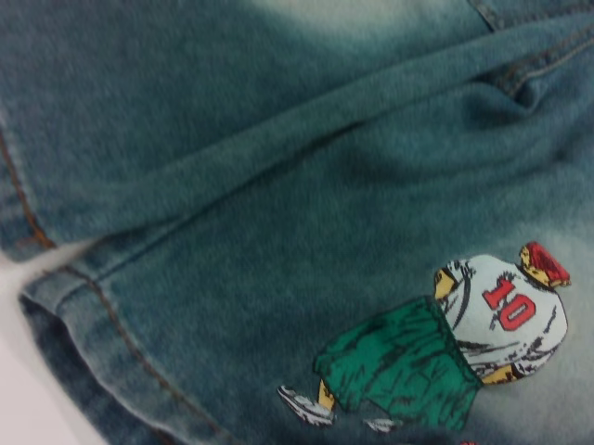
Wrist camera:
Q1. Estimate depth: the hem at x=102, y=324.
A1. 19.7 centimetres

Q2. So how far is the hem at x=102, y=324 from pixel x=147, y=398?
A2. 3.0 centimetres

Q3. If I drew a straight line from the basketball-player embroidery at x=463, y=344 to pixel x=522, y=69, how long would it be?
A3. 14.2 centimetres

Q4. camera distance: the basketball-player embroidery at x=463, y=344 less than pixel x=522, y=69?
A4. Yep

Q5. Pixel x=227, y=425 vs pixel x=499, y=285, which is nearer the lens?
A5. Pixel x=227, y=425

